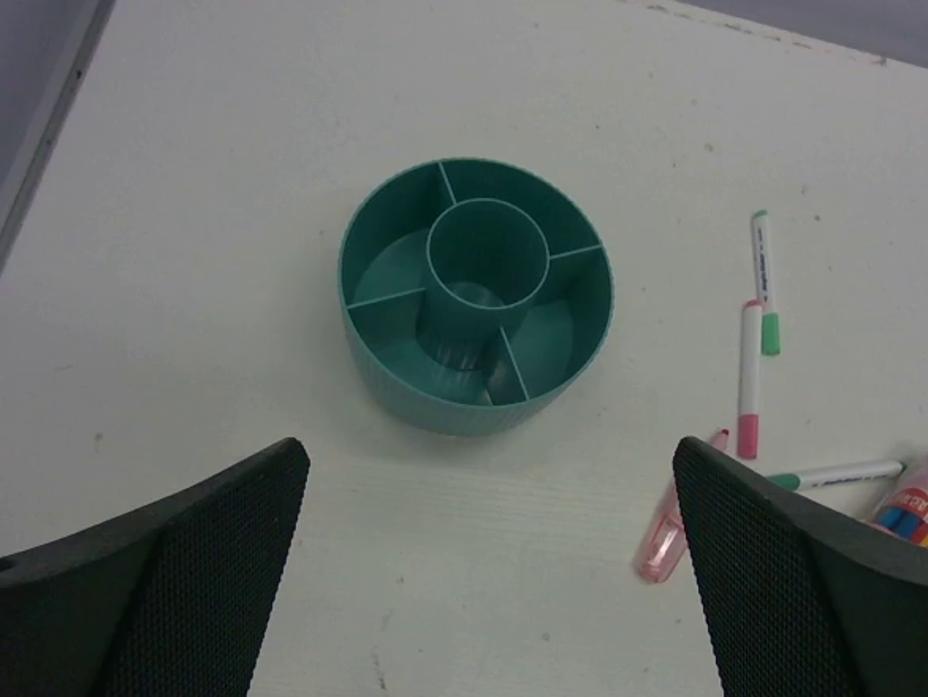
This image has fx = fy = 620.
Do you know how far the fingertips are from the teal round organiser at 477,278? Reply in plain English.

Straight-line range from the fingertips to the teal round organiser at 477,278: 24.3 centimeters.

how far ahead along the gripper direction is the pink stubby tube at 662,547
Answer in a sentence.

Measured along the approach axis, the fingertips are short of the pink stubby tube at 662,547 by 9.8 centimeters.

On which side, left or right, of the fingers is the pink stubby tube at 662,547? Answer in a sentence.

To line up with the pink stubby tube at 662,547, the gripper must shift right.

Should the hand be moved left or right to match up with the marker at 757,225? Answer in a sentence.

Horizontally, the marker at 757,225 is offset from the gripper to the right.

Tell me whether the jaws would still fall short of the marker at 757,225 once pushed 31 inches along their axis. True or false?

false

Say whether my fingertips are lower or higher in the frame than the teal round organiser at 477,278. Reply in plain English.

The fingertips are lower in the frame.

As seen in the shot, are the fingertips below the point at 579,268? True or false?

True.

